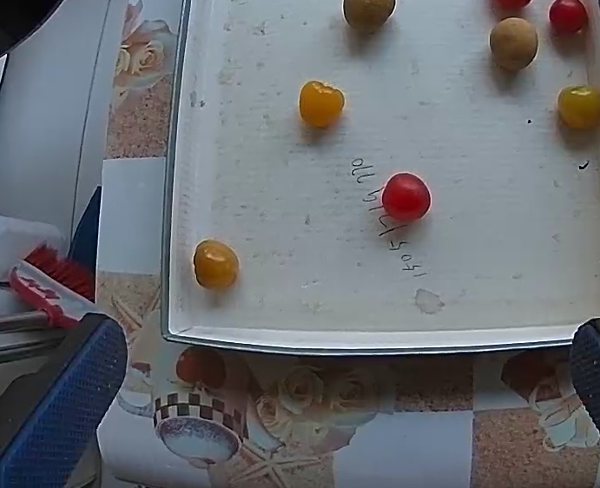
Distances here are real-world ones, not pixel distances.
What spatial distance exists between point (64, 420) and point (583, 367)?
102 millimetres

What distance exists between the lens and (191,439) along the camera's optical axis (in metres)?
0.262

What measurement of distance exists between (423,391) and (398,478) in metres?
0.046

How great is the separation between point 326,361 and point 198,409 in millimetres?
71

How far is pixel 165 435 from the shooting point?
0.869 feet

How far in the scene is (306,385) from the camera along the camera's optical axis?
0.253 metres

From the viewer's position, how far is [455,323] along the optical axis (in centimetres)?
24.3

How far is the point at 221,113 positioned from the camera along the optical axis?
27.0 cm

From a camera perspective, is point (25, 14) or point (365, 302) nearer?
point (365, 302)

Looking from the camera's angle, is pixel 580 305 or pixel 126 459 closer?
pixel 580 305

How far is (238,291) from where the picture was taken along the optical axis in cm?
26.1

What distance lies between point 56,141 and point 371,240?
842mm

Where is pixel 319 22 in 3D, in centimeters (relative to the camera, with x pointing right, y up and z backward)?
(0.9, 11.5, -26.3)

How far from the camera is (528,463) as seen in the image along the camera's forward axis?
0.231m

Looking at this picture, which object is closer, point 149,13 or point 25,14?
point 149,13

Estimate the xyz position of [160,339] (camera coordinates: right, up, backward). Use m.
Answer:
(-0.072, -0.050, -0.270)

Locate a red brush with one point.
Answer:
(55,280)

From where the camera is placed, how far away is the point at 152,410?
26.7 centimetres
